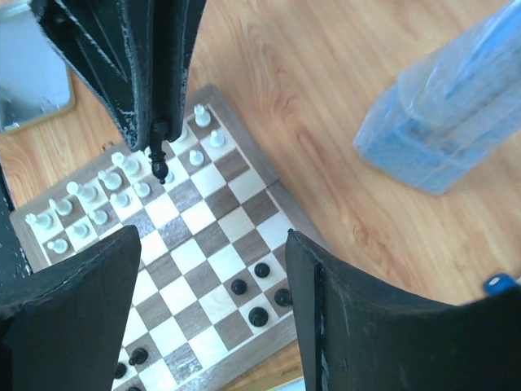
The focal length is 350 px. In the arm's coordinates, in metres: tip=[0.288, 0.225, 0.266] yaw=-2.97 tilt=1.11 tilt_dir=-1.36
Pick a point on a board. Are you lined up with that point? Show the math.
Board: at (212, 219)
Where the gripper would land if lowered vertically: (240, 260)
Gap right in the image ≈ -0.030 m
Gap up in the image ≈ 0.045 m
Image right, in the arm's axes = (cos(yaw), sin(yaw)) = (cos(-2.97), sin(-2.97)) = (-0.985, -0.171)
Image up, in the arm's axes = (-sin(yaw), cos(yaw)) = (0.171, -0.985)
Move = gap right × image right + gap up × image up = -0.030 × (-0.985, -0.171) + 0.045 × (0.171, -0.985) = (0.037, -0.039) m
Target = tip + move = (0.288, 0.225) + (0.037, -0.039) = (0.325, 0.186) m
Length of the move = √(0.037² + (-0.039)²) = 0.054 m
Lined up (within 0.02 m)? 0.054 ≥ 0.02, so no
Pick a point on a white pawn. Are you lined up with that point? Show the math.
White pawn: at (203, 118)
Where the gripper would land if lowered vertically: (240, 260)
Gap right in the image ≈ -0.039 m
Gap up in the image ≈ 0.159 m
Image right, in the arm's axes = (cos(yaw), sin(yaw)) = (cos(-2.97), sin(-2.97)) = (-0.985, -0.171)
Image up, in the arm's axes = (-sin(yaw), cos(yaw)) = (0.171, -0.985)
Move = gap right × image right + gap up × image up = -0.039 × (-0.985, -0.171) + 0.159 × (0.171, -0.985) = (0.066, -0.150) m
Target = tip + move = (0.288, 0.225) + (0.066, -0.150) = (0.354, 0.075) m
Length of the move = √(0.066² + (-0.150)²) = 0.164 m
Lined up (within 0.02 m)? 0.164 ≥ 0.02, so no
